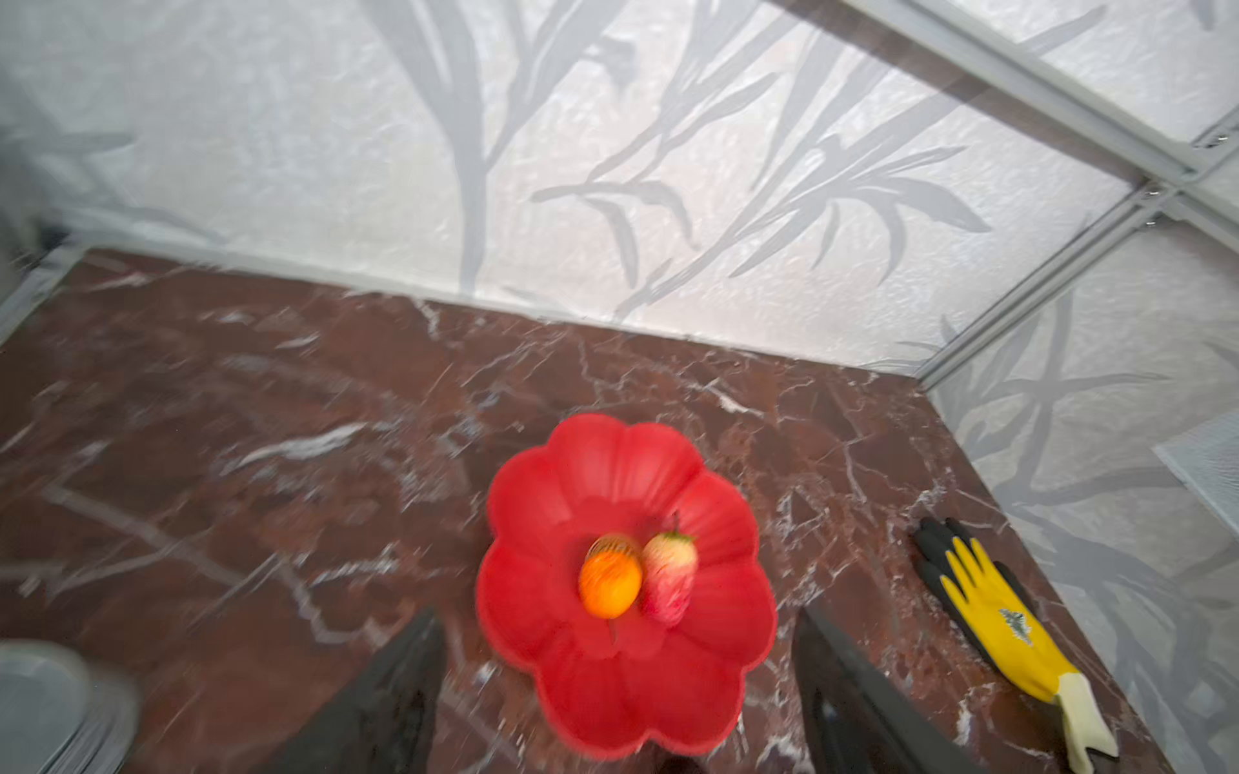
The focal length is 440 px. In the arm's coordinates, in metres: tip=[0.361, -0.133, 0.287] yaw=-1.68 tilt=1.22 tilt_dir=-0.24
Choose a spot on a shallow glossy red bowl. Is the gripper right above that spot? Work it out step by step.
Shallow glossy red bowl: pixel (634, 681)
Spot straight below the gripper: (469, 749)
Gap right in the picture ≈ 0.113 m
Gap up in the picture ≈ 0.040 m
Picture right, in the arm's axes = (cos(yaw), sin(yaw)) = (cos(-1.68), sin(-1.68)) = (-0.109, -0.994)
Picture up, in the arm's axes = (-sin(yaw), cos(yaw)) = (0.994, -0.109)
Move = gap right * picture right + gap up * picture up = 0.113 * (-0.109, -0.994) + 0.040 * (0.994, -0.109) = (0.027, -0.117) m
New position = tip + move = (0.361, -0.133) + (0.027, -0.117) = (0.388, -0.250) m
Length of the move = sqrt(0.027^2 + (-0.117)^2) = 0.120 m
Lined up (within 0.02 m)? 0.120 >= 0.02, so no
